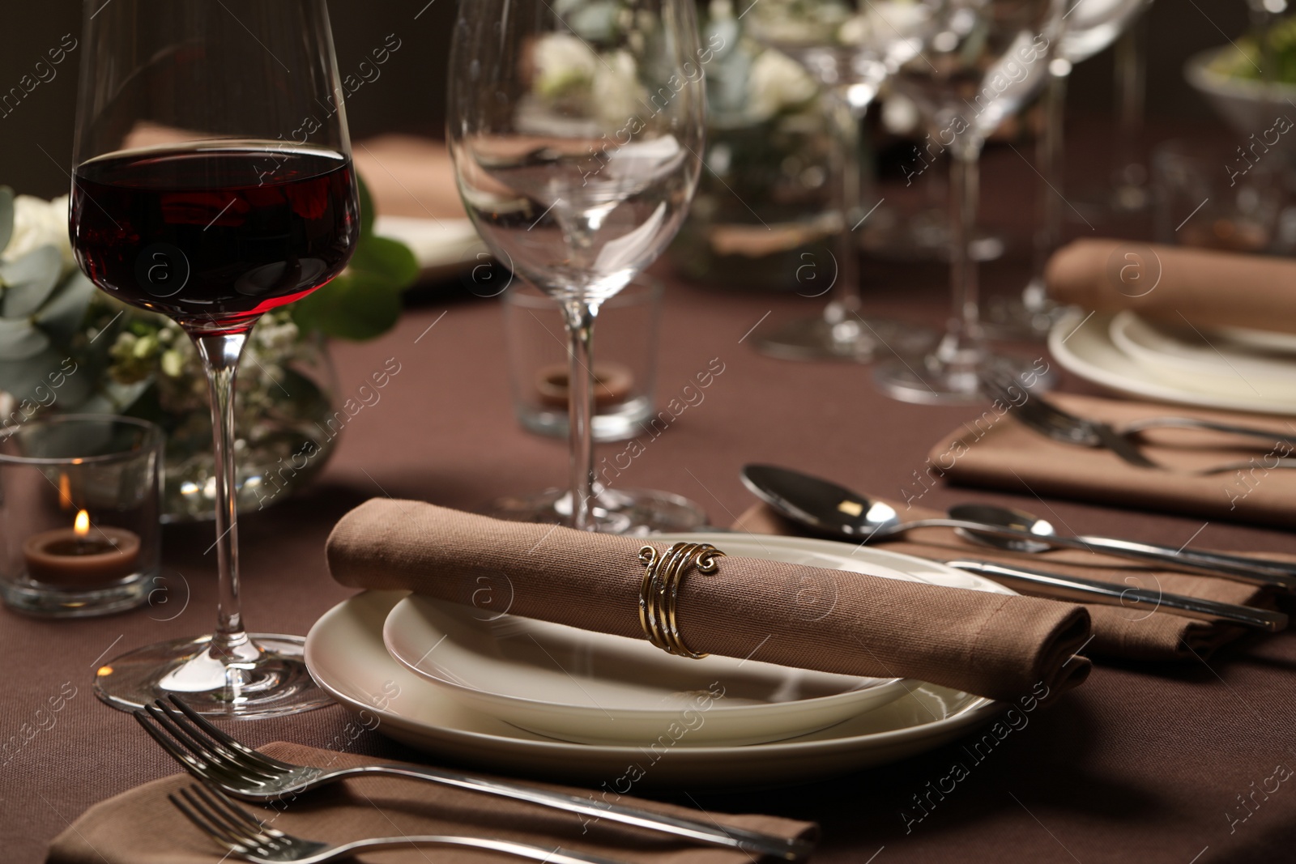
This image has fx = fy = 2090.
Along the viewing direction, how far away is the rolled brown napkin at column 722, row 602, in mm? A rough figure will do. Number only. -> 670
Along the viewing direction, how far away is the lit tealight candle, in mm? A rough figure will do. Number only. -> 799
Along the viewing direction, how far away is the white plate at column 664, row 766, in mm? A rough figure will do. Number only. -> 618
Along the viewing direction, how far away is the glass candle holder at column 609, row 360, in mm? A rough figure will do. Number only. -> 1046
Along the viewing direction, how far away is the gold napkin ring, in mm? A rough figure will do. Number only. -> 676
